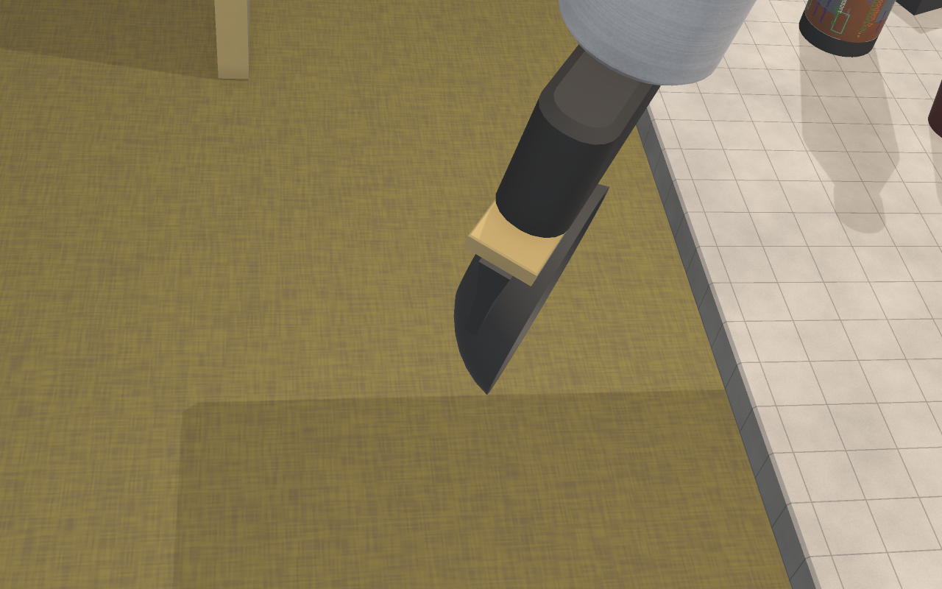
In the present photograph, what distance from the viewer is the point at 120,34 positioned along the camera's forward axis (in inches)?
88.79

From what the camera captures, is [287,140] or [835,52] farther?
[287,140]

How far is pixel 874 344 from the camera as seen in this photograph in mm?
714

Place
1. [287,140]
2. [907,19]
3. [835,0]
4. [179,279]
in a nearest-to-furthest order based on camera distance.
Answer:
[835,0], [907,19], [179,279], [287,140]

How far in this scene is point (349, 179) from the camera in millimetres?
2058

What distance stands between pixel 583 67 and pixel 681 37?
1.13 inches

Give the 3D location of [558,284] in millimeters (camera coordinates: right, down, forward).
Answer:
(154, -18, 1949)

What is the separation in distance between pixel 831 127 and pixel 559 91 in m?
0.62

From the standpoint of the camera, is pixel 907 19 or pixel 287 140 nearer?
pixel 907 19

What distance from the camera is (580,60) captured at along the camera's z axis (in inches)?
12.45

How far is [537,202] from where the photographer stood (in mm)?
318

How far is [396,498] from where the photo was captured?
1.62 metres

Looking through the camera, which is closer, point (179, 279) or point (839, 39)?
point (839, 39)

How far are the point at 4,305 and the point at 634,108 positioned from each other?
165.2 cm

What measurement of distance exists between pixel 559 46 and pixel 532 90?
18.0 cm

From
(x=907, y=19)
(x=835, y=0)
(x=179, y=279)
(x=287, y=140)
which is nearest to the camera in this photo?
(x=835, y=0)

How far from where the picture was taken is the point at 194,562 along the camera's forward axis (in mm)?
1514

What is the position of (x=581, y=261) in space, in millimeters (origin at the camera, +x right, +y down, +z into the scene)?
(199, -61, 1995)

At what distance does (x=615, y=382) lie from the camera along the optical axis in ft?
5.97

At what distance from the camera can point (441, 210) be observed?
80.08 inches

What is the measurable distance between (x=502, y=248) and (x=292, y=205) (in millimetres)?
1708

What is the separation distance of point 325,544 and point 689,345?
72.1cm

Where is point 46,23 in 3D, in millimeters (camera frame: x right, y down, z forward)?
(-864, -551, 2247)
